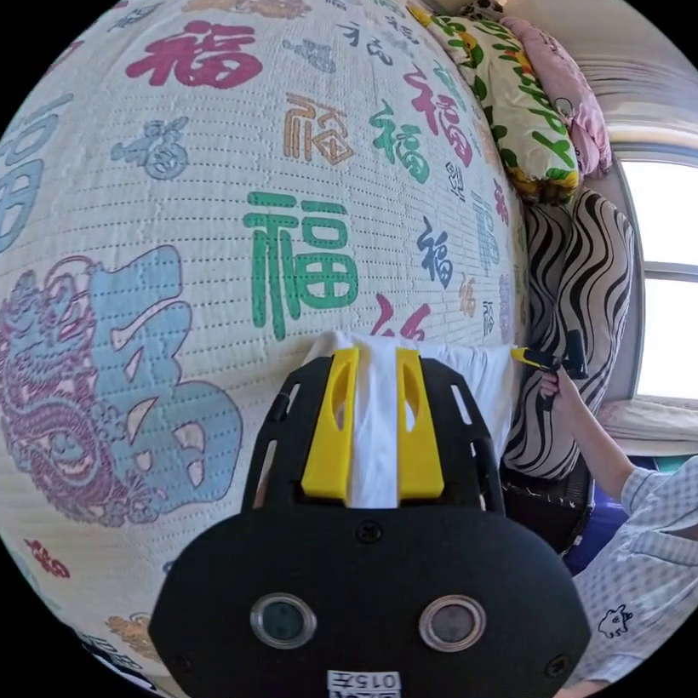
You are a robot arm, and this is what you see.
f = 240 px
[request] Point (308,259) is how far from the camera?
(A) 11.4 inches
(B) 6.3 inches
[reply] B
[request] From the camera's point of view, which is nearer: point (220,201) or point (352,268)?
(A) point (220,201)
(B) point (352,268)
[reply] A
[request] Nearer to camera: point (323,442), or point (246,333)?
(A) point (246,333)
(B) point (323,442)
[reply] B
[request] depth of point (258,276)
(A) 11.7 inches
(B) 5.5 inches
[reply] B
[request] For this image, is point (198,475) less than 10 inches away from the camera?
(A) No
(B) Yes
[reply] B
